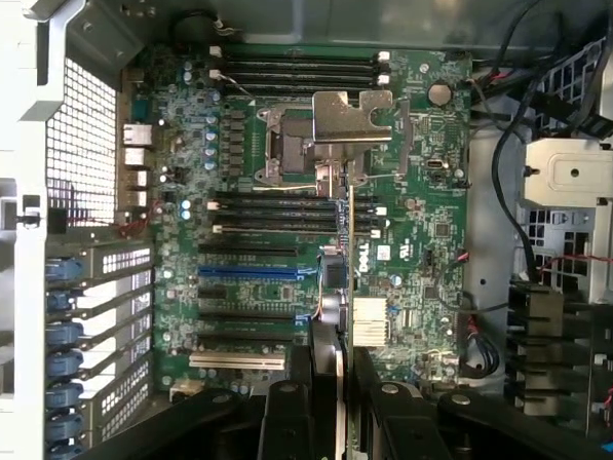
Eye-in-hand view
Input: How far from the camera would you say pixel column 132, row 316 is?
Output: It's 12.9in away.
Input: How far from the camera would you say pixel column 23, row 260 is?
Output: It's 8.6in away.
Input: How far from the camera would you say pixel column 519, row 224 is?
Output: It's 14.8in away.
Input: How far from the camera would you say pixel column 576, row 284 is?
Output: It's 11.9in away.
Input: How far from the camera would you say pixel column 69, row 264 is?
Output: It's 9.7in away.
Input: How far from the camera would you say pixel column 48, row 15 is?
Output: It's 9.0in away.
